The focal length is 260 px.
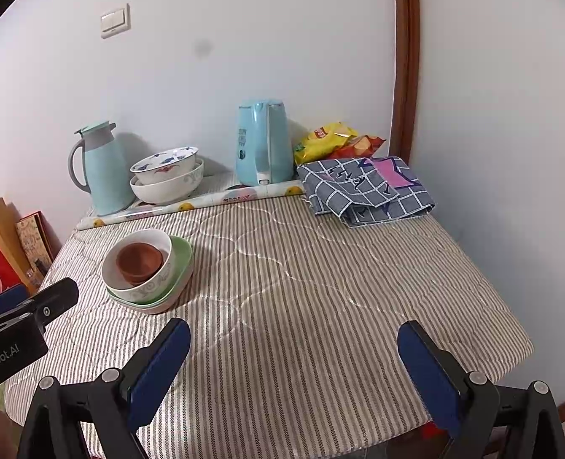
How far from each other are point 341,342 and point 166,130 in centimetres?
67.0

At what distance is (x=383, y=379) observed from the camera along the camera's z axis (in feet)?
0.81

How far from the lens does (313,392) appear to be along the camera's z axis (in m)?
0.24

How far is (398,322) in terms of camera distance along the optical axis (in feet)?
1.02

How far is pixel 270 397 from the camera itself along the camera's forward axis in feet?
0.79

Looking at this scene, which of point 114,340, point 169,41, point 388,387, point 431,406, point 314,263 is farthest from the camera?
point 169,41

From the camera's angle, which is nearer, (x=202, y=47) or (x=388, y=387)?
(x=388, y=387)

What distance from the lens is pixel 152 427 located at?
20.2 cm

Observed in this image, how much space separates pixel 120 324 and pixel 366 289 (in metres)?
0.38

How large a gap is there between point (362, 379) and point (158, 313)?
29.2cm

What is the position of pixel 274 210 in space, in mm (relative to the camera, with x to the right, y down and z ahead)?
(-17, -41, 549)

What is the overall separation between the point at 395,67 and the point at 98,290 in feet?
3.08

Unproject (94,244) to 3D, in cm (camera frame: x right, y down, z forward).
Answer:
(-43.7, 2.7, 48.8)

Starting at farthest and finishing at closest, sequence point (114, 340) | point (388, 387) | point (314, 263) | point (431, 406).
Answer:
point (314, 263) → point (114, 340) → point (388, 387) → point (431, 406)

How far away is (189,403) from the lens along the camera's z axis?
234 millimetres

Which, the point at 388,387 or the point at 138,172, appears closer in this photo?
the point at 388,387

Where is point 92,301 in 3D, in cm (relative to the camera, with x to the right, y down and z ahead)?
(-33.8, 11.9, 35.6)

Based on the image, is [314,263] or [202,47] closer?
[314,263]

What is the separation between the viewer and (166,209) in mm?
553

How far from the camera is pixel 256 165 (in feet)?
1.81

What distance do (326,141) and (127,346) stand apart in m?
0.61

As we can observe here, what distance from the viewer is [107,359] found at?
269mm

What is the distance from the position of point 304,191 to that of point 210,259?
26.8 centimetres
